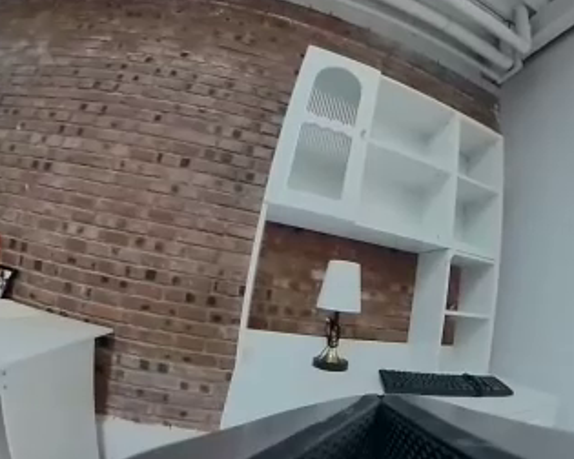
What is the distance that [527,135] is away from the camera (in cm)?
120.0

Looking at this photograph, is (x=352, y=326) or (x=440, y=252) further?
(x=352, y=326)

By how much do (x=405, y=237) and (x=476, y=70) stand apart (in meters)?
1.559

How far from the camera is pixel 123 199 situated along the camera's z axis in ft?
3.798

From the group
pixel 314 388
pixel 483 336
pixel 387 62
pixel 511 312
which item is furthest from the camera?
pixel 387 62

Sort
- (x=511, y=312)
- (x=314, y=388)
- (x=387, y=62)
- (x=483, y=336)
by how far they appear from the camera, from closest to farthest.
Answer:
(x=314, y=388) < (x=483, y=336) < (x=511, y=312) < (x=387, y=62)

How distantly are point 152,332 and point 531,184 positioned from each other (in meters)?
1.989

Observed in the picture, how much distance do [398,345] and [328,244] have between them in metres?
0.548

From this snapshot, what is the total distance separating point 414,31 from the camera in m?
1.317

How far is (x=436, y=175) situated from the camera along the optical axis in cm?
105.6

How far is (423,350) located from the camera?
0.943 metres

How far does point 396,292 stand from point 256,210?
29.03 inches

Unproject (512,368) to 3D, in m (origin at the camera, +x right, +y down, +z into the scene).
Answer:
(1.114, 0.716, 0.969)

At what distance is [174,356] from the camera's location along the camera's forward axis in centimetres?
106.8

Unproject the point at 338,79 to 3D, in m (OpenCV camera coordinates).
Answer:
(0.166, -0.578, 0.996)

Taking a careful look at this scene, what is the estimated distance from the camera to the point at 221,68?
1.303 m

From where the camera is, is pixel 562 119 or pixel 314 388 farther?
pixel 562 119

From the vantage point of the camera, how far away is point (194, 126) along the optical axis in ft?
4.069

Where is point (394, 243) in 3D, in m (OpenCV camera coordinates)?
(0.436, 0.052, 1.069)

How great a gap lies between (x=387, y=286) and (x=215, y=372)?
83.6cm

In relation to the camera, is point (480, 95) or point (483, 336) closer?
point (483, 336)

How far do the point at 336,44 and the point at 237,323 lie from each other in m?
1.496

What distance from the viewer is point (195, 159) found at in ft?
3.991
